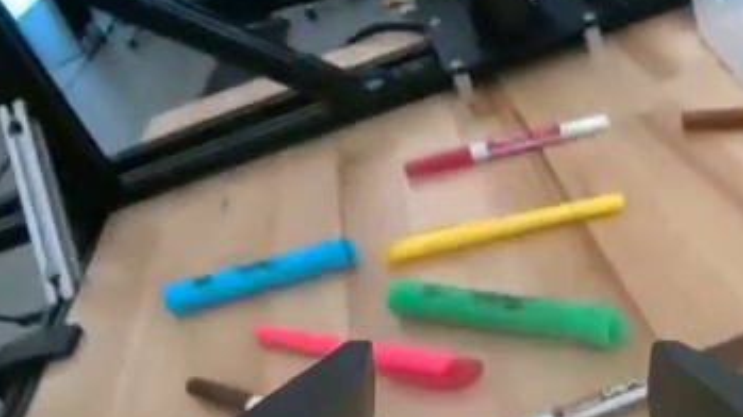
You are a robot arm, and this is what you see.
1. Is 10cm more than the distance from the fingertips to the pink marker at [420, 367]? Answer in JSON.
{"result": false}
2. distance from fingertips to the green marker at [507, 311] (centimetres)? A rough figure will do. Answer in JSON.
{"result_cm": 21}
